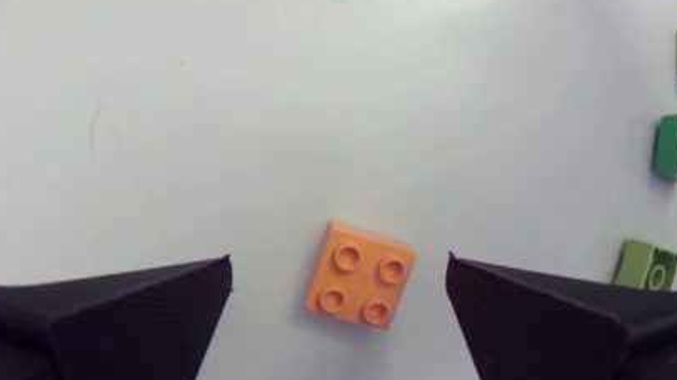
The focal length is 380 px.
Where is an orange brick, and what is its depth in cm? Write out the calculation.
Location: (362, 275)
Edge pixels: (315, 262), (402, 291)
Apparent size = sqrt((402 - 315)^2 + (291 - 262)^2) = 92 px
Real size: about 3.2 cm
Depth = focal length * real size / apparent size = 380 * 3.2 / 92 = 13.2 cm
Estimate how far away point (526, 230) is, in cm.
15.0
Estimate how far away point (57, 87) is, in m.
0.137
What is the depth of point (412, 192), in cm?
14.7
